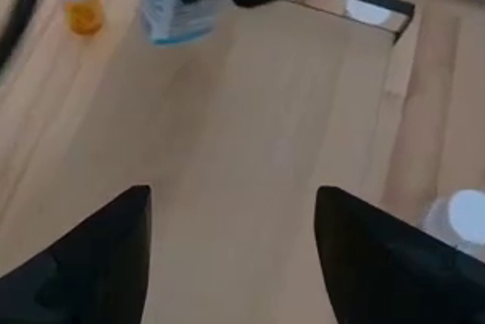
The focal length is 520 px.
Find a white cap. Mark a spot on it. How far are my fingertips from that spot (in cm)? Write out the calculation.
Where the fingertips would meet: pixel (241, 214), depth ≈ 11.0 cm
White cap: pixel (474, 214), depth ≈ 40.0 cm
Forward = object depth - fingertip depth = 40.0 - 11.0 = 29.0 cm
Right of the fingertips ≈ 20.9 cm
Down from the fingertips ≈ 5.1 cm
Distance = sqrt(forward^2 + right^2 + down^2) = sqrt(29.0^2 + 20.9^2 + 5.1^2) = 36.1 cm
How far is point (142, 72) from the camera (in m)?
0.377
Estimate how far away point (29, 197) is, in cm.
48.7
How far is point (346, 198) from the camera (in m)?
0.098
